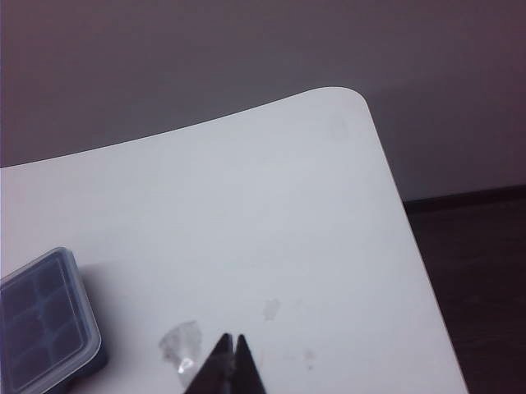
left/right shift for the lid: 15 cm left
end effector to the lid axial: 11 cm
